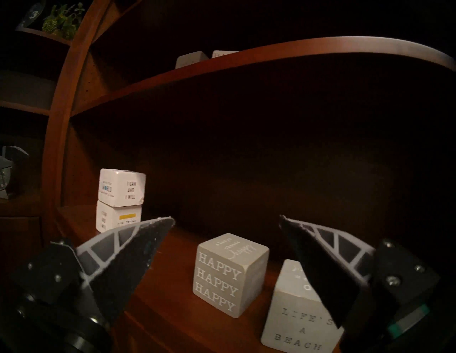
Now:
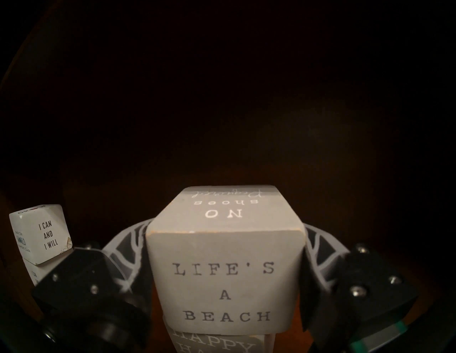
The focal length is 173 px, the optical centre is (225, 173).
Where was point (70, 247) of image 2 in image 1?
[141, 203]
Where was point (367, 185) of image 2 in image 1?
[370, 227]
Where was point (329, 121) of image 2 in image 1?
[351, 167]
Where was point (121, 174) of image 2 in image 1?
[187, 166]
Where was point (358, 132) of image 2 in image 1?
[373, 182]
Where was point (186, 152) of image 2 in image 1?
[237, 164]
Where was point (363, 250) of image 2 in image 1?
on the gripper
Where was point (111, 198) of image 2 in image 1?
[174, 182]
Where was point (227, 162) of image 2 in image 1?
[264, 179]
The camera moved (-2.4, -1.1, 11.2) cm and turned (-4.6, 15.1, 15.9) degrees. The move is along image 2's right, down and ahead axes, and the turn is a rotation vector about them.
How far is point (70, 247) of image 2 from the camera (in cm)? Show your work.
Same point in image 1: (141, 203)
Lens distortion: too large to triangulate
Estimated depth ≈ 23.5 cm
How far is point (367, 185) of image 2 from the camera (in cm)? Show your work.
Same point in image 1: (370, 227)
Lens distortion: too large to triangulate
Estimated depth ≈ 26.6 cm
